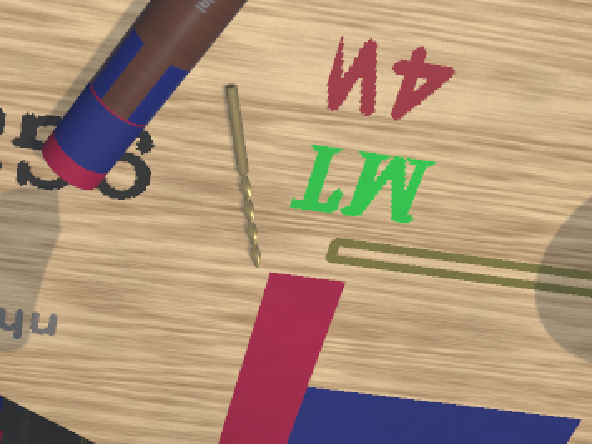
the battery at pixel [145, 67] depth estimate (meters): 0.221
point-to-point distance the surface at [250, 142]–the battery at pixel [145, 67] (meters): 0.046
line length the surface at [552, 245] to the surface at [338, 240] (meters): 0.063
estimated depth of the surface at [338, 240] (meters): 0.280
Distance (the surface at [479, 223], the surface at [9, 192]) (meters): 0.136
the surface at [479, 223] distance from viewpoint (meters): 0.283
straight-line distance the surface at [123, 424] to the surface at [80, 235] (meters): 0.081
